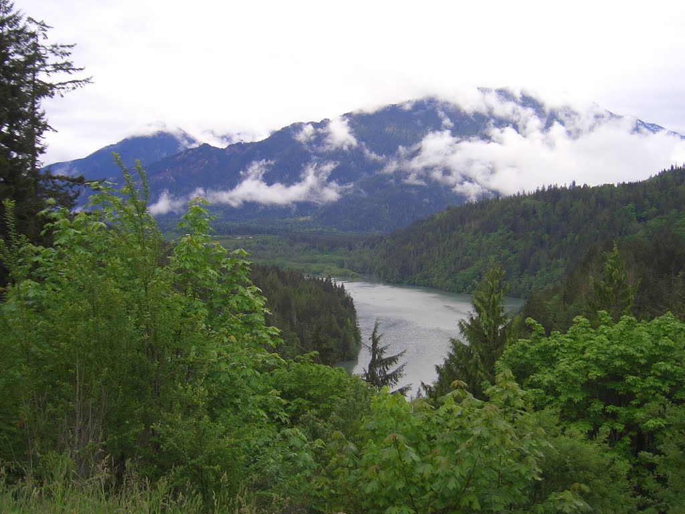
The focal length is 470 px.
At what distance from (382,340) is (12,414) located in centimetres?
6696

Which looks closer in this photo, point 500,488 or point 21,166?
point 500,488

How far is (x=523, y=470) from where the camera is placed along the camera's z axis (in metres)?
5.21

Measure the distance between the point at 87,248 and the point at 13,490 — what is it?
4217 mm

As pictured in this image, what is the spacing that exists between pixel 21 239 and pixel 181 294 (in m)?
2.30

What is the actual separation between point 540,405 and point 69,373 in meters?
12.9

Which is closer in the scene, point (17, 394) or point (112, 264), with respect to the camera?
point (17, 394)

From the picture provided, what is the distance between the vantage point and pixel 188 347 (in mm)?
5926

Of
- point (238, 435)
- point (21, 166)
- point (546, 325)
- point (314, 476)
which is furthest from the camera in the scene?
point (546, 325)

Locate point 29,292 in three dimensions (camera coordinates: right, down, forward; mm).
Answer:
(-4105, 469, 6145)

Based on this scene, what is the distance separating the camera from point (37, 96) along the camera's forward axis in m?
12.7

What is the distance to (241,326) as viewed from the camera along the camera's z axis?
845 centimetres

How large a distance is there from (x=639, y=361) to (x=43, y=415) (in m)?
13.6

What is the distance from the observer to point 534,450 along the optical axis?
5547 mm

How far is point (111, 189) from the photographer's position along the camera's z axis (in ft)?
27.0

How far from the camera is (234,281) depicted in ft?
27.7

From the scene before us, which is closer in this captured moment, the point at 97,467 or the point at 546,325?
the point at 97,467

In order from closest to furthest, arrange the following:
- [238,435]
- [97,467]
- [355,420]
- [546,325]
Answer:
[97,467], [238,435], [355,420], [546,325]

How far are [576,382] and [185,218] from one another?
1145 cm

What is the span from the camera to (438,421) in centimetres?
661

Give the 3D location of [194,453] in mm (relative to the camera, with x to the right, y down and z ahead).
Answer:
(-1573, 2094, 5004)

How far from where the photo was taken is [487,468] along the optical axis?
5418mm

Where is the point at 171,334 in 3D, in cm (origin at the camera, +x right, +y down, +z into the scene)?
(-206, 93, 566)
